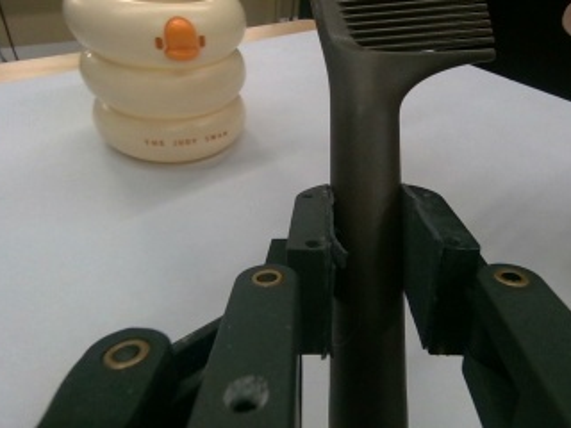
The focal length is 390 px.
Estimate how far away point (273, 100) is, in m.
0.359
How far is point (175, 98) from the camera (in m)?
0.231
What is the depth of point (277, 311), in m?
0.063
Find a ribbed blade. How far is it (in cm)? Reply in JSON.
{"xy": [397, 25], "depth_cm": 10.3}
